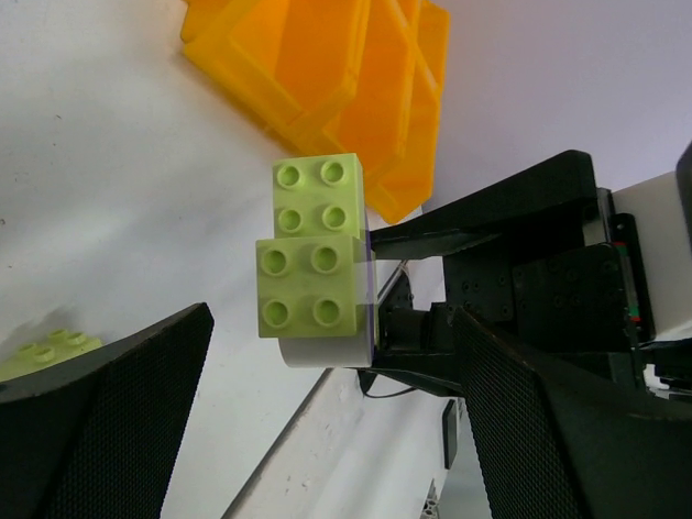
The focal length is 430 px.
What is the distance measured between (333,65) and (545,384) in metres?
0.340

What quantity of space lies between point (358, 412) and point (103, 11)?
51.4 centimetres

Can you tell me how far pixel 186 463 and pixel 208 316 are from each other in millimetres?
225

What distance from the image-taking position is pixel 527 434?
89 millimetres

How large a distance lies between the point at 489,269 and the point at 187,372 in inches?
5.55

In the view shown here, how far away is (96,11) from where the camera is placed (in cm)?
24.9

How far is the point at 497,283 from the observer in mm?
199

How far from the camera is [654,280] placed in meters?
0.152

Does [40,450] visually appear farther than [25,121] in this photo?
No

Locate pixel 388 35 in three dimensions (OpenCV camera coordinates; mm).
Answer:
(47, -246, 470)

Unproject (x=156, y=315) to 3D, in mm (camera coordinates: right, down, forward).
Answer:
(-129, 38, 293)

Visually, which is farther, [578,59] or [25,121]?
[578,59]

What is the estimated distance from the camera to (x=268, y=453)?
410mm

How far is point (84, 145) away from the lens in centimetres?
24.5

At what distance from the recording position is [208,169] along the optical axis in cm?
33.0

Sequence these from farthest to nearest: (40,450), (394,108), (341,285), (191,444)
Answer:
(394,108)
(191,444)
(341,285)
(40,450)

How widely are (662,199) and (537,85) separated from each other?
56.5 centimetres

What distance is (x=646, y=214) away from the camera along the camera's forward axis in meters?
0.155

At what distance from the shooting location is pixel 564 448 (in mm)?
75

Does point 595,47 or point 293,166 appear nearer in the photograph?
point 293,166

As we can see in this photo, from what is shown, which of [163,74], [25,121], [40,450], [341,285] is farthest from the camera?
[163,74]

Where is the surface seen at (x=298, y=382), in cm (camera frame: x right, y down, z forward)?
(-4.9, 12.8, 44.8)

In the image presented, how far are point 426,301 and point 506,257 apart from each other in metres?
0.608
